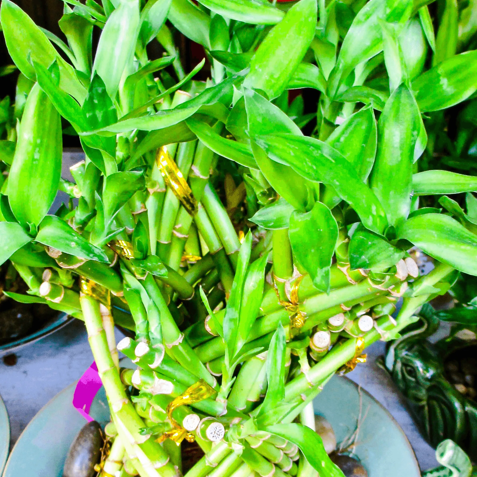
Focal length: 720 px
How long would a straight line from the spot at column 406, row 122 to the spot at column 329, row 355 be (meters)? 0.199 meters
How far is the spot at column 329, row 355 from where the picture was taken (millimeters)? 546 millimeters
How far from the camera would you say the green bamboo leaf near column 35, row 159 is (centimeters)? 43.6 centimeters
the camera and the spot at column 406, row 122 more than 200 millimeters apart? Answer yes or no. Yes
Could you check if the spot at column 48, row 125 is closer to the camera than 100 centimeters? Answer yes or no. Yes
